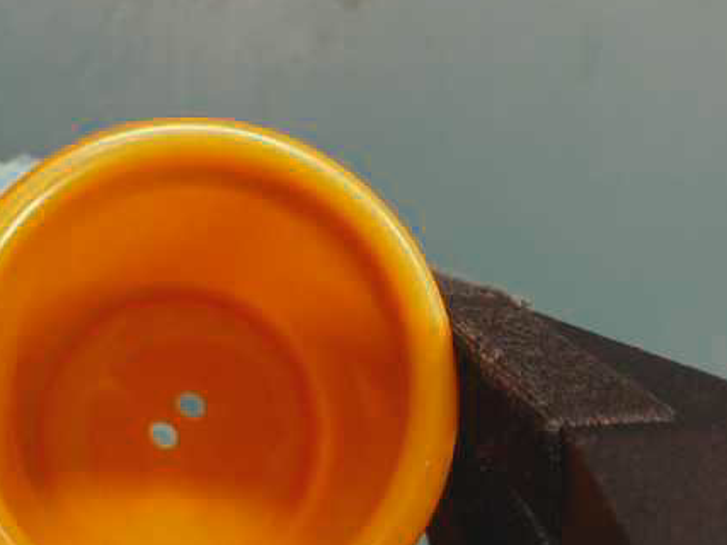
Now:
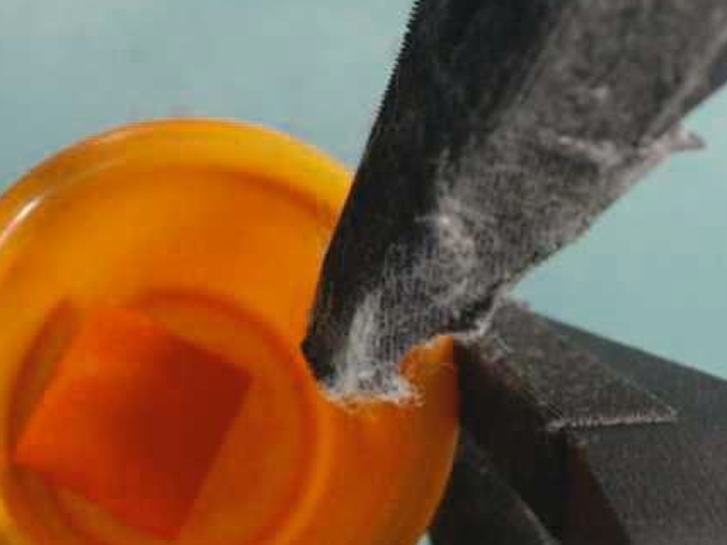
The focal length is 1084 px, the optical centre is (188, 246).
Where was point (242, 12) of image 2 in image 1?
out of view
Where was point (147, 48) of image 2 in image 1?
out of view
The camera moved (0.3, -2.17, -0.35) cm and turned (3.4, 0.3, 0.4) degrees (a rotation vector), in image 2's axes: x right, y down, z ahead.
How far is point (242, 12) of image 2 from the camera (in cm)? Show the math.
Same point in image 1: out of view, so can't triangulate
Estimated depth ≈ 23.9 cm
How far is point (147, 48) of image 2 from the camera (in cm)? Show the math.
Same point in image 1: out of view, so can't triangulate
Estimated depth ≈ 23.5 cm
